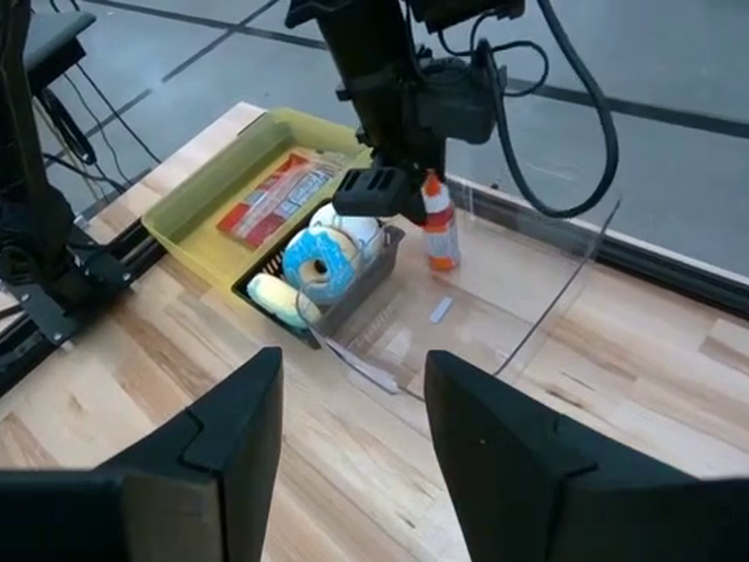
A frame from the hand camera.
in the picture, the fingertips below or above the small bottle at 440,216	below
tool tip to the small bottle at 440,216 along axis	38 centimetres
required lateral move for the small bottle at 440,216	right
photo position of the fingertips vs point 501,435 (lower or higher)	higher
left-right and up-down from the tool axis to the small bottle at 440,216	right: 11 centimetres, down: 5 centimetres
